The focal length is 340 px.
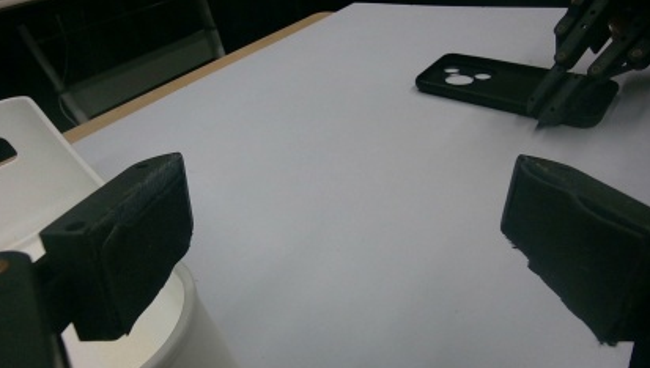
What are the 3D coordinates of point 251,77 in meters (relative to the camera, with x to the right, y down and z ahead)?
(-0.102, -0.146, 0.467)

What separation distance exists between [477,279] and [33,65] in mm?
1754

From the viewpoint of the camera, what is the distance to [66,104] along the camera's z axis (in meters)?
1.438

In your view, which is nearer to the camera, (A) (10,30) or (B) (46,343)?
(B) (46,343)

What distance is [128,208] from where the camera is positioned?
6.7cm

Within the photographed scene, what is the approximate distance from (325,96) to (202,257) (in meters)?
0.234

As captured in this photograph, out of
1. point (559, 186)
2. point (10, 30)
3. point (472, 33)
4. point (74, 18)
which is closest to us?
point (559, 186)

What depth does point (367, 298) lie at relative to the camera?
0.191 meters

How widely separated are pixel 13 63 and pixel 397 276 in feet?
5.672

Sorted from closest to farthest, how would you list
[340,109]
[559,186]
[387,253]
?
1. [559,186]
2. [387,253]
3. [340,109]

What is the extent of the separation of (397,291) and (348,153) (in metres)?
0.141

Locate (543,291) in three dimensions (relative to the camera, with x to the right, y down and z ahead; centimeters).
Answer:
(11.6, 5.7, 18.0)

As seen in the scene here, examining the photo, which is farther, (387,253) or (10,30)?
(10,30)

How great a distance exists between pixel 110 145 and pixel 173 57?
1591 mm

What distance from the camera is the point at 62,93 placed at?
4.625 ft

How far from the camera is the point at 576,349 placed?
15.7cm

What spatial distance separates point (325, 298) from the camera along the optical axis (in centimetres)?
19.5

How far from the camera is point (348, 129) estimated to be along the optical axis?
330mm

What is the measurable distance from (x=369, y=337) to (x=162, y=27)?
218.3 centimetres

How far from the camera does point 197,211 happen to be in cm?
26.8

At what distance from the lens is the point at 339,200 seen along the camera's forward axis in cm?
25.6

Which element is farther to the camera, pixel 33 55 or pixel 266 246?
pixel 33 55

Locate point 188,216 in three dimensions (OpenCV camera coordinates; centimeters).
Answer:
(-3.7, 0.9, 9.1)
